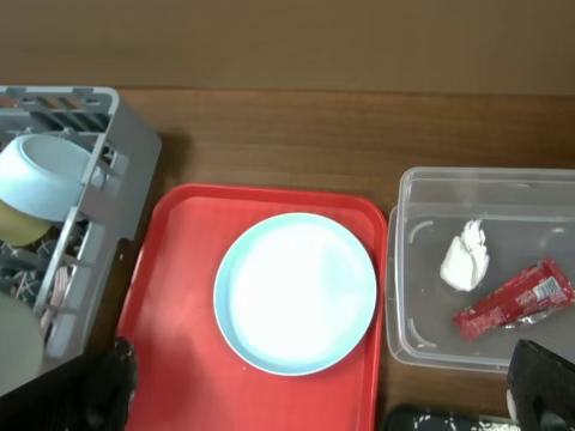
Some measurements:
remaining end effector advance to the round light blue plate at (295, 283)? [millimeters] A rough figure will do.

313 millimetres.

What left/right and up/down correction puts the red tray at (207, 393) dead ahead of the jaws? [millimeters] A rough figure will do.

Left: 126 millimetres, then down: 282 millimetres.

Exercise: find the lateral displacement from the fingertips to the round light blue plate at (295, 283). [millimeters] A rough figure will do.

Left: 34 millimetres.

Left or right: which way must the jaws travel to line up with the red wrapper at (537, 291)?

Right.

Estimate the camera's range to the red tray at (207, 393). [millimeters] A rough figure will do.

421 millimetres.

